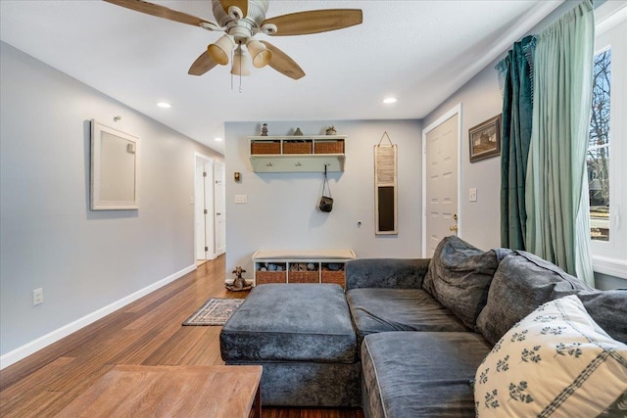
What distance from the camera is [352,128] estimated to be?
3926mm

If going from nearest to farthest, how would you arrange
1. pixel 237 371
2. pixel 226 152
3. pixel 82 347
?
pixel 237 371 < pixel 82 347 < pixel 226 152

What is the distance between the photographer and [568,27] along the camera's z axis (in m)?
1.51

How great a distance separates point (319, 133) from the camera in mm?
3941

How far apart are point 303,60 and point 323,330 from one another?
205cm

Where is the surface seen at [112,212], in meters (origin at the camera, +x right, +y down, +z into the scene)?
(-2.22, 0.04, 3.09)

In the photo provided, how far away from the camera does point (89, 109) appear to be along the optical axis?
110 inches

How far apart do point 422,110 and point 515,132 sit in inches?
73.5

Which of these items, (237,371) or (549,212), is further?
(549,212)

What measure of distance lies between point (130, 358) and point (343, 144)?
122 inches

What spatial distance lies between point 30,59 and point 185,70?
3.73 feet

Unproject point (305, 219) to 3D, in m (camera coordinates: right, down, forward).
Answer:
(-0.12, 0.15, 3.95)

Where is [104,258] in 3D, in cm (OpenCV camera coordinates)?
(-221, 53, 297)

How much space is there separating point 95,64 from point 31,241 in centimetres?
153

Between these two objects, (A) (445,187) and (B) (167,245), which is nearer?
(A) (445,187)

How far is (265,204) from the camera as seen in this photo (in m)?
3.96

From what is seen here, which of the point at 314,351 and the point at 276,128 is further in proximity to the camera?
the point at 276,128

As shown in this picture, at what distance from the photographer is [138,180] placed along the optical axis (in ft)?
11.4

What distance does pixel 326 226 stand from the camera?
3947 millimetres

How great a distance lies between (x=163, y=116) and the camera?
12.2 ft

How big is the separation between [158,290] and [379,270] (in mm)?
3088

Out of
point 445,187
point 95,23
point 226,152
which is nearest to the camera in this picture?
point 95,23

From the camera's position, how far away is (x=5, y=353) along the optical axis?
79.5 inches
